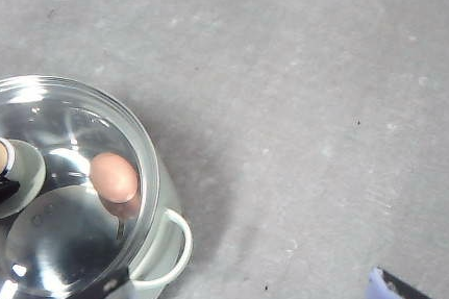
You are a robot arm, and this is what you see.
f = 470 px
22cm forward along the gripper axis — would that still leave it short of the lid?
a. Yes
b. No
a
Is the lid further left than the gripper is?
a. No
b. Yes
b
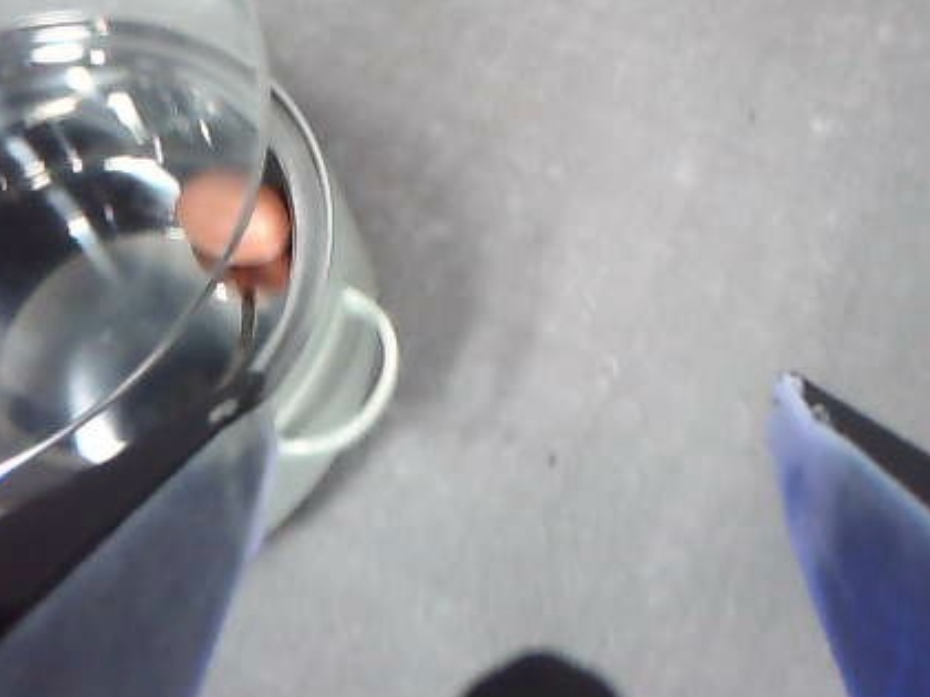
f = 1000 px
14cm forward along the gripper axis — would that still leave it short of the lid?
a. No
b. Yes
b
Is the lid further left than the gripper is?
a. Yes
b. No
a
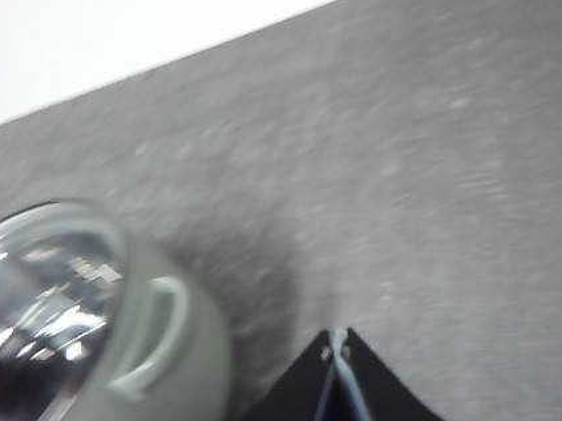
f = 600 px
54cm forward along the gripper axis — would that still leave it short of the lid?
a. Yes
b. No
b
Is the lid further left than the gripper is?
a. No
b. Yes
b
